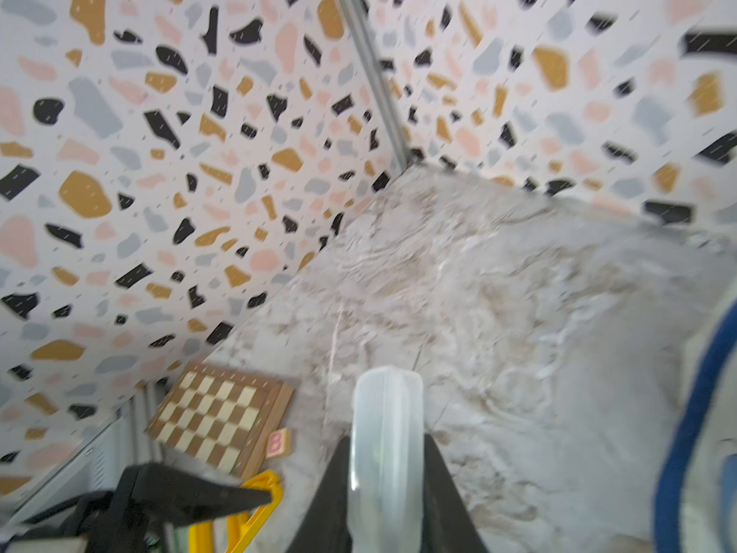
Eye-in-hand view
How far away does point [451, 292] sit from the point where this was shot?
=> ~475 mm
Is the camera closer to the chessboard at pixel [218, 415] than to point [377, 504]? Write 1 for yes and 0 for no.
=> 0
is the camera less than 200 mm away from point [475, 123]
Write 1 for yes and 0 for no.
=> 0
